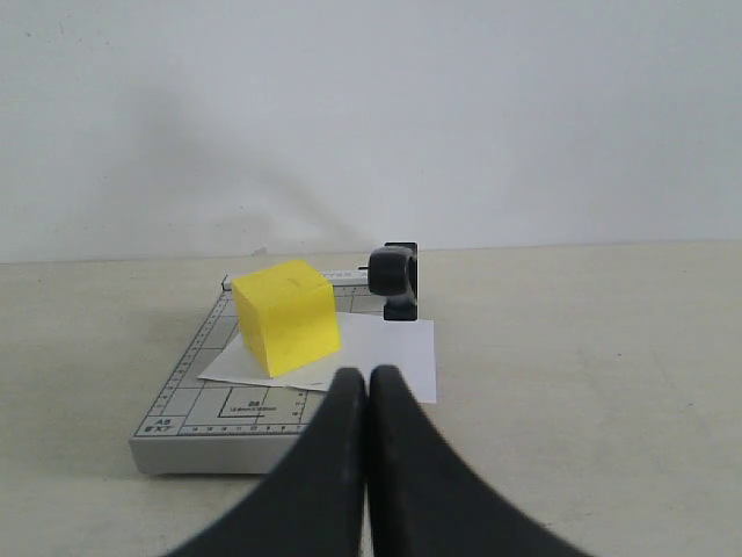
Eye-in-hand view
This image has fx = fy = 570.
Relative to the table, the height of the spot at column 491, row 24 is 25.5 centimeters.
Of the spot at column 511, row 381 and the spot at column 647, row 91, the spot at column 647, row 91 is higher.
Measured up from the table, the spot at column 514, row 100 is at 17.7 centimeters.
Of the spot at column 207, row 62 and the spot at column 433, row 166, the spot at column 433, row 166 is lower.
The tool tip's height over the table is 22.0 centimeters.
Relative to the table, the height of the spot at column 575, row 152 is 11.4 centimeters.
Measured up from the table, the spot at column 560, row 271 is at 0.0 centimeters.
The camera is 29.9 centimeters above the table.
